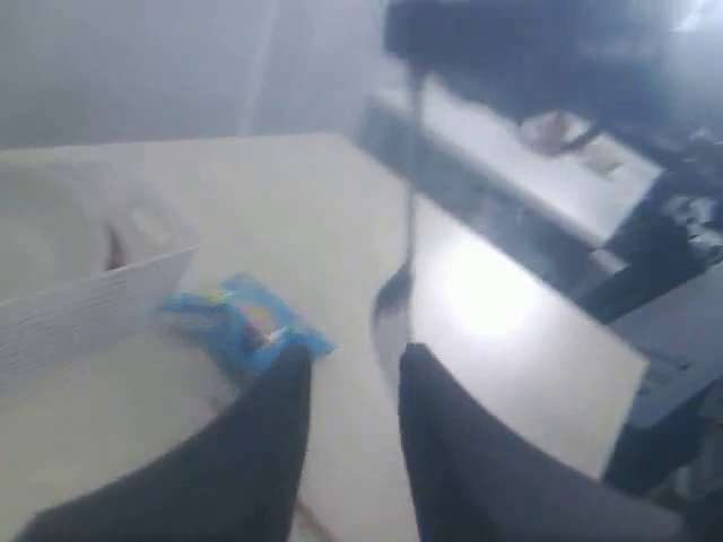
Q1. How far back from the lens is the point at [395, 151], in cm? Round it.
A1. 151

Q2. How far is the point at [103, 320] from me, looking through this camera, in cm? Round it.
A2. 44

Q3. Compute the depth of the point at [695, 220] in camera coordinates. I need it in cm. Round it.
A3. 166

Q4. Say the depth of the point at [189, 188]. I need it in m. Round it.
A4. 0.74

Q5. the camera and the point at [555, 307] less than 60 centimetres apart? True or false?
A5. false

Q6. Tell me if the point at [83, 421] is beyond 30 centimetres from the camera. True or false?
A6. true

